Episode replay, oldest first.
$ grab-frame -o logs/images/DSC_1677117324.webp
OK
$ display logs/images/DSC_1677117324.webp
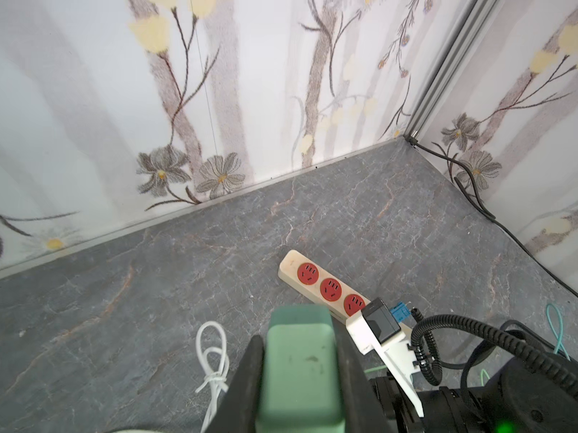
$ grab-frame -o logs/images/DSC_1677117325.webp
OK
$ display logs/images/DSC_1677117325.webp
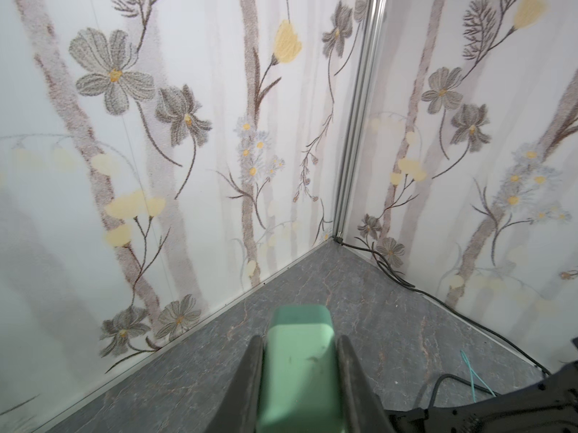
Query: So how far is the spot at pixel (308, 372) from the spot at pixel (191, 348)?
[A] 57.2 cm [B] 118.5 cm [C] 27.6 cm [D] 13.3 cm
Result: A
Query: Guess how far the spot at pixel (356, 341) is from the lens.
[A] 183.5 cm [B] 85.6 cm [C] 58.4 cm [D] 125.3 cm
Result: C
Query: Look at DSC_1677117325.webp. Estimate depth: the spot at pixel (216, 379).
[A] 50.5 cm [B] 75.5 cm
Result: A
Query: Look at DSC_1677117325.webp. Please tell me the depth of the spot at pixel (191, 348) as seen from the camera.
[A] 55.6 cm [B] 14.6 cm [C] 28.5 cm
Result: A
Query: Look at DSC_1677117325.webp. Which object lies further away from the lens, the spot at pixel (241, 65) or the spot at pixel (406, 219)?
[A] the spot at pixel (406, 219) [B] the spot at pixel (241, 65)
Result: A
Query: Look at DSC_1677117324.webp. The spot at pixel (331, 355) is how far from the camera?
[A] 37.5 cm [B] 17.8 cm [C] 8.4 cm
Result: C
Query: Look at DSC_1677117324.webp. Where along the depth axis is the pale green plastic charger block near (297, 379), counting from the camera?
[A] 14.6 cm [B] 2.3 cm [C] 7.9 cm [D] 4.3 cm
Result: C
